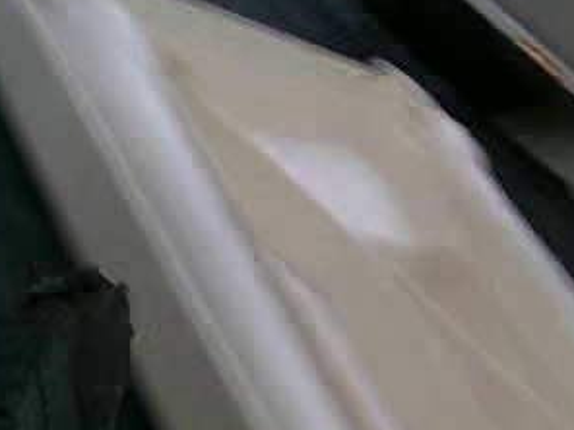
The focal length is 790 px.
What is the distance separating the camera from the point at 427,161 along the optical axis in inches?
17.58

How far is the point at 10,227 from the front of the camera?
239 mm

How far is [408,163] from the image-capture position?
0.430 m

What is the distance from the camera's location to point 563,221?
26.98 inches

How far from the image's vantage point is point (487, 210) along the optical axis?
434 millimetres

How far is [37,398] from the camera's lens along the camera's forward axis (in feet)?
0.240
